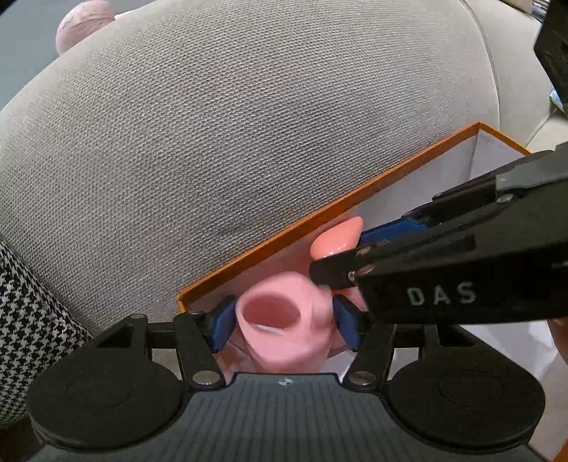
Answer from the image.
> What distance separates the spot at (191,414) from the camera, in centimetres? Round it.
About 5 centimetres from the camera.
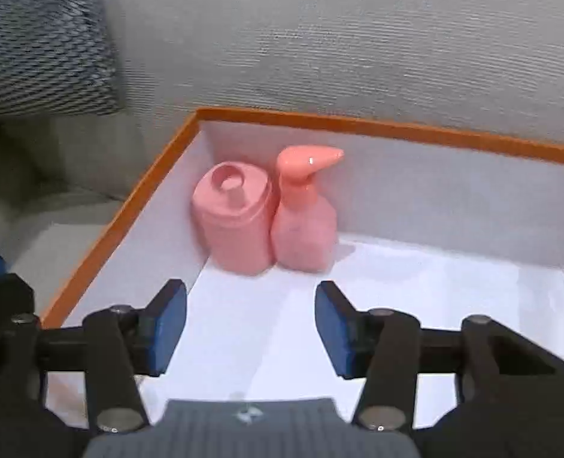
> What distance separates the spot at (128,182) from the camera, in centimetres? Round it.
About 39 centimetres from the camera.
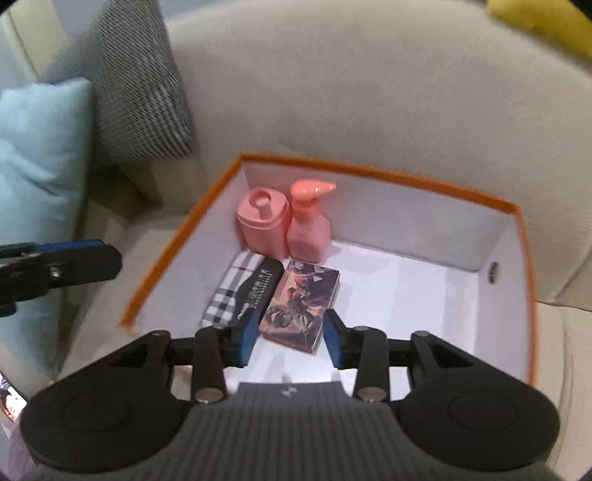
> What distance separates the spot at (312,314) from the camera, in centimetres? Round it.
About 24 centimetres from the camera.
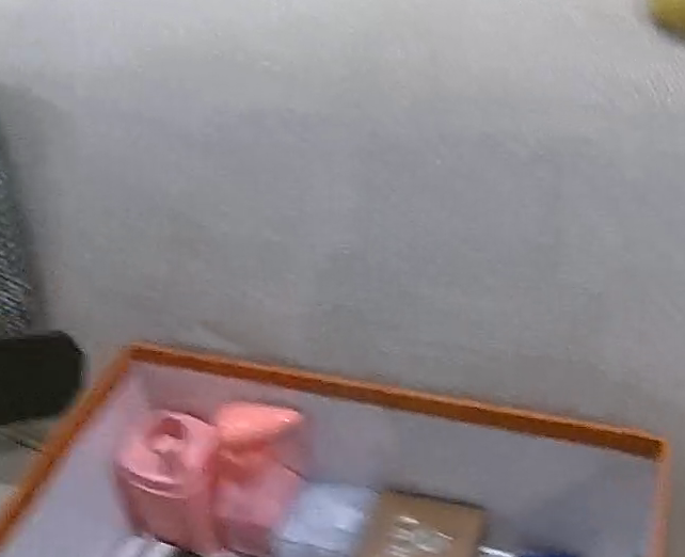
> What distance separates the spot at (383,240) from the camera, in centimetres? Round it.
About 37 centimetres from the camera.
